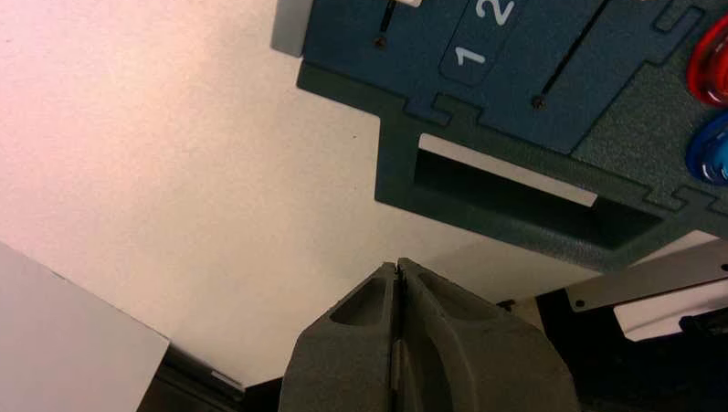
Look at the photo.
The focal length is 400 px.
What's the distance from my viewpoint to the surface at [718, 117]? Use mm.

129 mm.

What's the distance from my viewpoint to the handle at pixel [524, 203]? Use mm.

176 mm.

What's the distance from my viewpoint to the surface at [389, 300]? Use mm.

104 mm.

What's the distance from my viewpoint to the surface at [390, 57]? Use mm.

127 mm.

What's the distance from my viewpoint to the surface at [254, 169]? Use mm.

272 mm.

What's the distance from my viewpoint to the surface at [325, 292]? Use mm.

355 mm.

